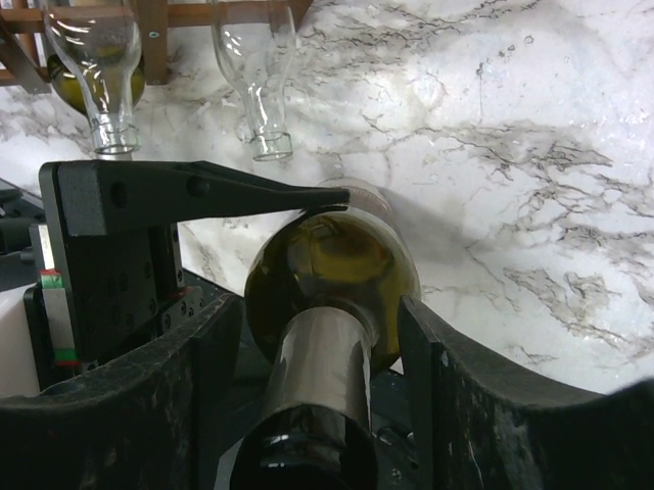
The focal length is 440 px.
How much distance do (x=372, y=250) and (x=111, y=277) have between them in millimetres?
97

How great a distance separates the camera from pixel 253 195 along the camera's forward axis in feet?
0.583

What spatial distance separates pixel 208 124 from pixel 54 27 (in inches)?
6.64

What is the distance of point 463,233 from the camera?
0.338 metres

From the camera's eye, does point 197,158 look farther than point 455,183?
Yes

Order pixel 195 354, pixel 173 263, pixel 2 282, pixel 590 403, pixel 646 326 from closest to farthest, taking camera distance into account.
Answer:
pixel 590 403, pixel 195 354, pixel 2 282, pixel 173 263, pixel 646 326

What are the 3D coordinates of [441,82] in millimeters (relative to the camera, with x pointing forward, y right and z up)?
(330, 86, 122)

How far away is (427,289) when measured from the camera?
1.169ft

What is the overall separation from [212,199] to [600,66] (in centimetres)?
27.0

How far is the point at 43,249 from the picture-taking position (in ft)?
0.441

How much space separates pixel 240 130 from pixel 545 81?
25.9 centimetres

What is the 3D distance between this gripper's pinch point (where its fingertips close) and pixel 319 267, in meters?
0.029

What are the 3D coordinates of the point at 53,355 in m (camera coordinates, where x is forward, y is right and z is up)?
(0.140, -0.086, -0.035)

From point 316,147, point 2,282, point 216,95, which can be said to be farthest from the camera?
point 216,95

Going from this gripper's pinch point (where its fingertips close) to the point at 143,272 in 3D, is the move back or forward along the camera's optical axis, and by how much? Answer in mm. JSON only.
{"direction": "forward", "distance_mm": 25}

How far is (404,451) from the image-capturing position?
0.378 meters

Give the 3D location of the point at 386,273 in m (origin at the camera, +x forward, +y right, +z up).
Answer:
(0.180, 0.024, -0.011)

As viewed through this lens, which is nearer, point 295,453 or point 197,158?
point 295,453

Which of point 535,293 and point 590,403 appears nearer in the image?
point 590,403

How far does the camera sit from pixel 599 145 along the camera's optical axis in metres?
0.290

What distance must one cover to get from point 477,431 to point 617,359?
0.985 ft

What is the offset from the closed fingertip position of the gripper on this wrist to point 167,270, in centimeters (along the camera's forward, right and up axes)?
(5.3, -7.1, 0.8)

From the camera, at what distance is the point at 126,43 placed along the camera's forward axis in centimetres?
29.4

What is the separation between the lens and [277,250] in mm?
181

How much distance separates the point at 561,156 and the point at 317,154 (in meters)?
0.191

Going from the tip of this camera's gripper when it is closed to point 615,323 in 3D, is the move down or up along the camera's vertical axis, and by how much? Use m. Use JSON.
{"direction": "down", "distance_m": 0.034}

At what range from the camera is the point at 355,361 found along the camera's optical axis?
113 millimetres
